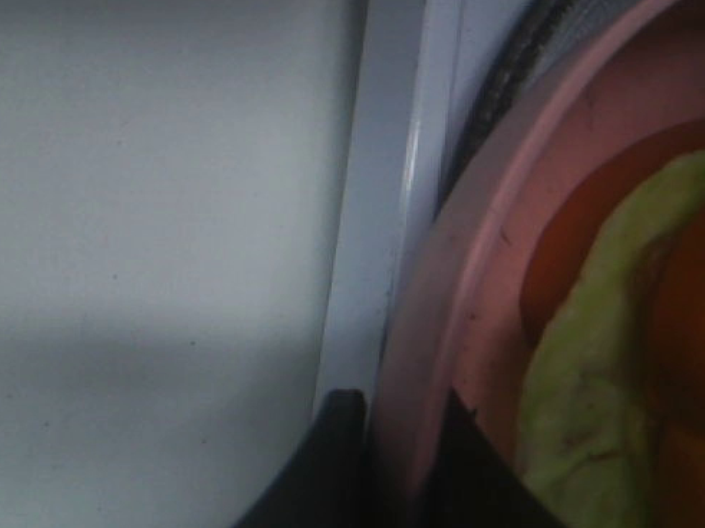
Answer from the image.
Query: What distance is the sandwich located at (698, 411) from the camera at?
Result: 102 millimetres.
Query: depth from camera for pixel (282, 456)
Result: 182 millimetres.
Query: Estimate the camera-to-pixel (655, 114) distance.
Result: 127 millimetres.
